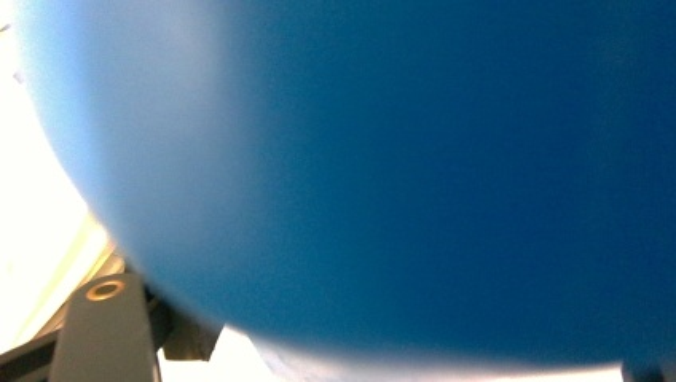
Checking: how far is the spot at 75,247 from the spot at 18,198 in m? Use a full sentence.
The spot at 75,247 and the spot at 18,198 are 0.052 m apart.
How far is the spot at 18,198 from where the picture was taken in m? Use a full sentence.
From where the picture was taken, the spot at 18,198 is about 0.254 m away.
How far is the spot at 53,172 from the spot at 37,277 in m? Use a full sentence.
A string stretched from the spot at 53,172 to the spot at 37,277 would measure 0.082 m.
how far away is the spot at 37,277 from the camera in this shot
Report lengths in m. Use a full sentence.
Along the camera's viewing axis, the spot at 37,277 is 0.247 m out.
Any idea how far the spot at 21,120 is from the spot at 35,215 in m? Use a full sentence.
In the real scene, the spot at 21,120 and the spot at 35,215 are separated by 0.075 m, point to point.
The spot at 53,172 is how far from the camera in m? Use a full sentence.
From the lens, the spot at 53,172 is about 0.273 m away.
